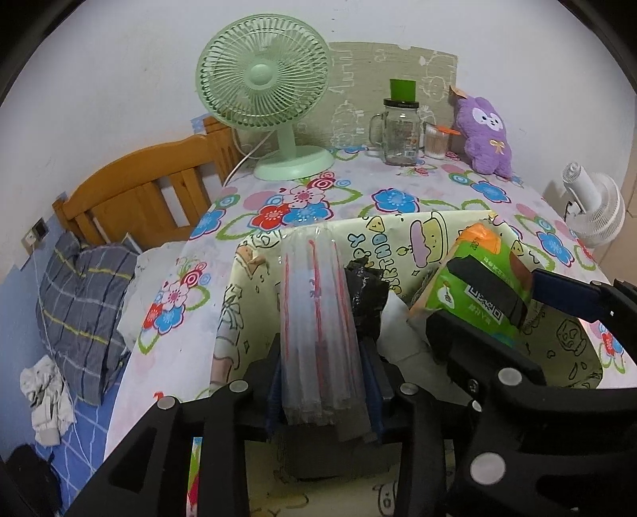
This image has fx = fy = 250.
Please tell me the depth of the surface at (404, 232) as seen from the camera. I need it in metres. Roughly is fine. 0.16 m.
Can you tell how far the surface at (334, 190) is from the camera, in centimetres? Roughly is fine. 39 cm.
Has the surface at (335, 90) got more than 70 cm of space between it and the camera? Nope.
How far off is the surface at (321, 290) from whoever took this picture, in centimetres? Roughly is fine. 11 cm.
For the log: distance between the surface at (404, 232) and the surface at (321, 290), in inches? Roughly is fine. 3 in.
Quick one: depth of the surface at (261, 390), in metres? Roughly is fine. 0.08 m.
